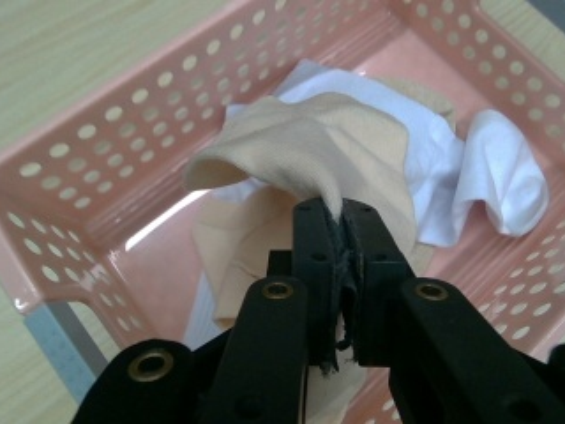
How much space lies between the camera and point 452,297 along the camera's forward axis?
70 mm

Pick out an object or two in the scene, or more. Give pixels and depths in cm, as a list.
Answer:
- beige cloth (322, 147): 14.4 cm
- white cloth (489, 166): 21.8 cm

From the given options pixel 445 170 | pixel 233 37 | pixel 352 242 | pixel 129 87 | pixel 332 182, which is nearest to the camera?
pixel 352 242

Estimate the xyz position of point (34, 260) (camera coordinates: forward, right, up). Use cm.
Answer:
(16.3, -10.3, -2.0)

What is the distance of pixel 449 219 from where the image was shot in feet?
0.74

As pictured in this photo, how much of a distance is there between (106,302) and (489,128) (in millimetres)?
240

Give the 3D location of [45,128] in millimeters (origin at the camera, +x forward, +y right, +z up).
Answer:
(171, -103, 37)

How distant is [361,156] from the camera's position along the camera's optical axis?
15.3cm

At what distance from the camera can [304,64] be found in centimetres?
26.1

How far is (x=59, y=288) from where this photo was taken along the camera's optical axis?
0.540 feet

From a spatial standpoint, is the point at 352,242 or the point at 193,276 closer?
the point at 352,242

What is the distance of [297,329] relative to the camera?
0.205 ft

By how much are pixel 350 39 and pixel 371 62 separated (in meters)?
0.02

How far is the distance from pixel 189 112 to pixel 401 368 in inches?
7.59

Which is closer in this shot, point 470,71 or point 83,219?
point 83,219

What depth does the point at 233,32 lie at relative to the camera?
202mm

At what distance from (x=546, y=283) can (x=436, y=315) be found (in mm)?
156

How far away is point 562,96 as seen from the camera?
0.22 m
